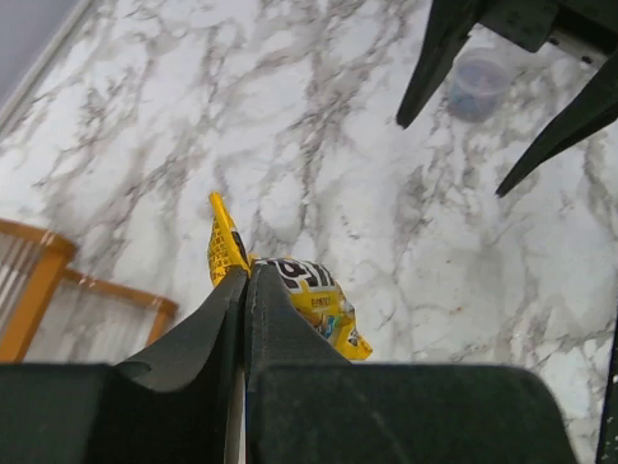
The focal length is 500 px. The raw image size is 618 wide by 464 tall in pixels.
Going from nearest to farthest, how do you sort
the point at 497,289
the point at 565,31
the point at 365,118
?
1. the point at 565,31
2. the point at 497,289
3. the point at 365,118

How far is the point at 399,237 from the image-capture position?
514 millimetres

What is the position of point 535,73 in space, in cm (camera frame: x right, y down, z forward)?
(26.1, -18.4, 58.3)

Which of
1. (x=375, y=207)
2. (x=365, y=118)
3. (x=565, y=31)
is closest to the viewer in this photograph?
(x=565, y=31)

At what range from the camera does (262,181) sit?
0.549m

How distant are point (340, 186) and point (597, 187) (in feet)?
0.854

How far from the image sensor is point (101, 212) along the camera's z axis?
546 millimetres

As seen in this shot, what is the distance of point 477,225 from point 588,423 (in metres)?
0.196

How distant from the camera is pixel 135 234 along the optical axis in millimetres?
533

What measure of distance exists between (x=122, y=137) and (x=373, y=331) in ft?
1.209

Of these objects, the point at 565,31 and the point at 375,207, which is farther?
the point at 375,207

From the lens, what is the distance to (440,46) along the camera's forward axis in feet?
0.854

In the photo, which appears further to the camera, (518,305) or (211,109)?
(211,109)

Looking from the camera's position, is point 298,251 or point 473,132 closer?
point 298,251

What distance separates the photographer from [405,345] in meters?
0.472

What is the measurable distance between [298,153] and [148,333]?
0.251 meters

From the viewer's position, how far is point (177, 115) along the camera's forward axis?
593 mm

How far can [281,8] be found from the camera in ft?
2.133

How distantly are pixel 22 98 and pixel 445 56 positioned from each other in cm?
57.7

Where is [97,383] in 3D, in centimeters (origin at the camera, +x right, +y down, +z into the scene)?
(-1.4, 1.0, 3.2)

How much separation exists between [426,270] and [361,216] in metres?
0.085

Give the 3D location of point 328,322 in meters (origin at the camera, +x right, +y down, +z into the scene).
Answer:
(0.007, 0.033, 0.186)

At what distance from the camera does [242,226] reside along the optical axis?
20.84 inches
